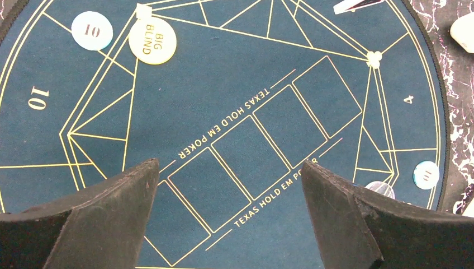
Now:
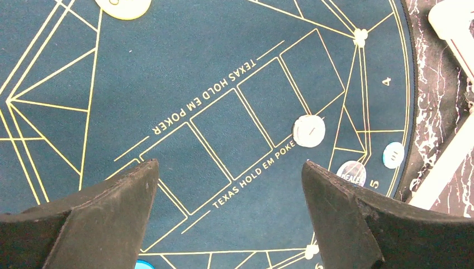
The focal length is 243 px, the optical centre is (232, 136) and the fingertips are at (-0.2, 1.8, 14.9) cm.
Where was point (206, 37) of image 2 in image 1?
[223, 72]
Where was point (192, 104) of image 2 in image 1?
[212, 131]
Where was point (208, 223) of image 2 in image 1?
[230, 242]
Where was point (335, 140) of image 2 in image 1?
[356, 160]
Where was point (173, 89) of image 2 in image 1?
[195, 118]
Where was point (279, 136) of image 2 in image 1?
[296, 157]
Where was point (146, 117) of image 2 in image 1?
[173, 144]
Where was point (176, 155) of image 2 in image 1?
[199, 177]
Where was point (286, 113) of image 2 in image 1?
[302, 135]
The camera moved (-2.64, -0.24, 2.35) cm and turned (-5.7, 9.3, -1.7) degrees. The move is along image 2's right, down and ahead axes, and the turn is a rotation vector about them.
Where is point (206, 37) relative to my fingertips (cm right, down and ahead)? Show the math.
Match in image 1: (223, 72)
Lens distortion: small
Without the rotation = (223, 72) rotated by (5.7, -9.3, 1.7) degrees = (184, 43)
Disparity in x = 184 - 206 = -22 px
Pixels from centre = 184 - 232 = -48 px
Depth = (focal length × move right - pixels from centre × move ahead) / disparity = (243 × (-2.64) - (-48) × 2.35) / (-22) = (-641.52 - (-112.8)) / (-22) = -528.72 / (-22) = 24.0 cm
Right of the camera = (x - centre x) × depth / focal length = (206 - 232) × 24.0 / 243 = -2.6 cm
Down from the camera = (y - centre y) × depth / focal length = (37 - 136) × 24.0 / 243 = -9.8 cm
Offset = (right, down, depth) - fingertips = (-2.6, -9.8, 24.0) - (-0.2, 1.8, 14.9) = (-2.4, -11.6, 9.1) cm
Would the fingertips close on that exact spot? no
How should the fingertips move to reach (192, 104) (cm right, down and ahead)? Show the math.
Match in image 1: (212, 131)
Lens distortion: small
Without the rotation = (212, 131) rotated by (5.7, -9.3, 1.7) degrees = (172, 105)
Disparity in x = 172 - 192 = -20 px
Pixels from centre = 172 - 232 = -60 px
Depth = (focal length × move right - pixels from centre × move ahead) / disparity = (243 × (-2.64) - (-60) × 2.35) / (-20) = (-641.52 - (-141)) / (-20) = -500.52 / (-20) = 25.0 cm
Right of the camera = (x - centre x) × depth / focal length = (192 - 232) × 25.0 / 243 = -4.1 cm
Down from the camera = (y - centre y) × depth / focal length = (104 - 136) × 25.0 / 243 = -3.3 cm
Offset = (right, down, depth) - fingertips = (-4.1, -3.3, 25.0) - (-0.2, 1.8, 14.9) = (-3.9, -5.1, 10.1) cm
Would the fingertips close on that exact spot? no
